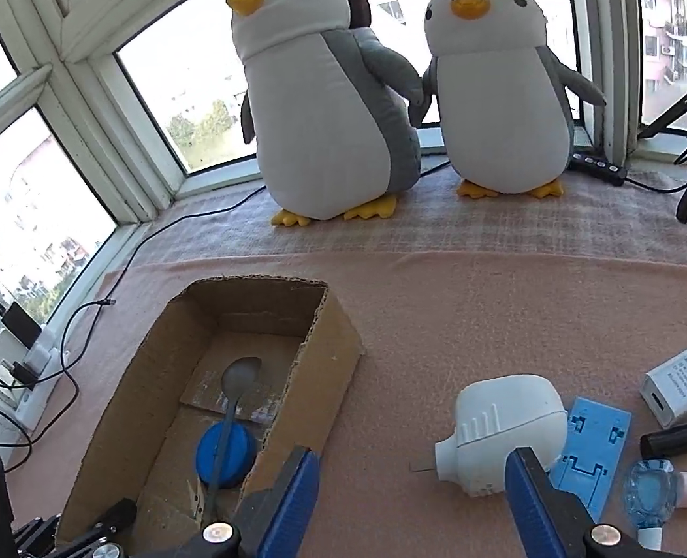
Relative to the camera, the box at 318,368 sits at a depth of 23 cm.
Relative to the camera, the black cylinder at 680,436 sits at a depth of 15 cm.
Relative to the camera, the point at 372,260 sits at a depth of 36 cm.
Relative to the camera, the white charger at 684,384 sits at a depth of 16 cm.
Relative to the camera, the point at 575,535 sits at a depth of 6 cm.
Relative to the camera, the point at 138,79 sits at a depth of 56 cm.
